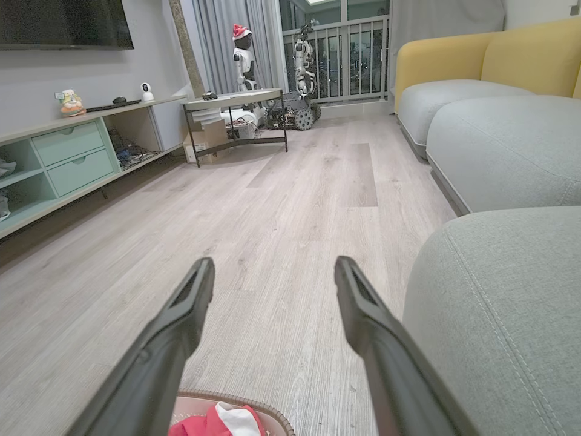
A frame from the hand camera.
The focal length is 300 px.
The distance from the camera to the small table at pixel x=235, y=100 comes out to 212 cm.
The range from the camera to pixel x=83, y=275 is 111 cm.
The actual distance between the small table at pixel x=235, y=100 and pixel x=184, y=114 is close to 51 cm.
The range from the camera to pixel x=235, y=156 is 250 cm.
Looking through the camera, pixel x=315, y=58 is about 363 cm away.
